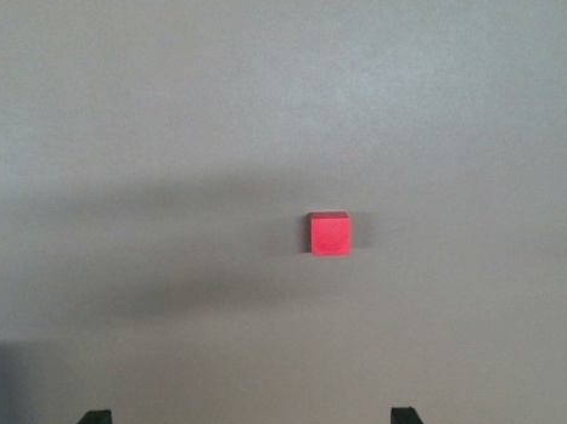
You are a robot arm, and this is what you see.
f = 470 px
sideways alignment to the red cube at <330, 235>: 2 inches to the right.
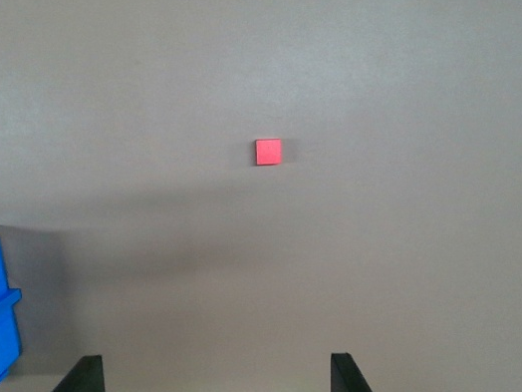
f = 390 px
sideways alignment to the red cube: 2 inches to the right.
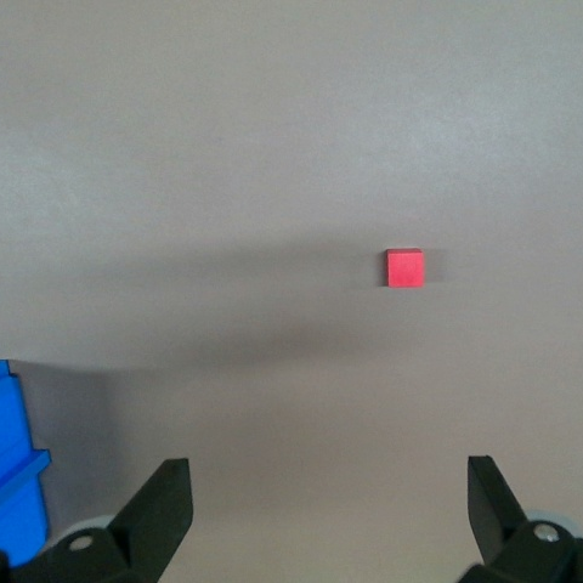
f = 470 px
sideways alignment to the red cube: 2 inches to the right.
